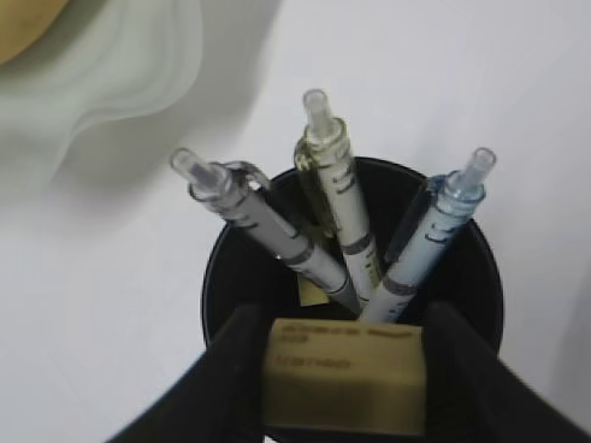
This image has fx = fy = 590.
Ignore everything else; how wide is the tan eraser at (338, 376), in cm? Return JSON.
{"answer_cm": 2.0}
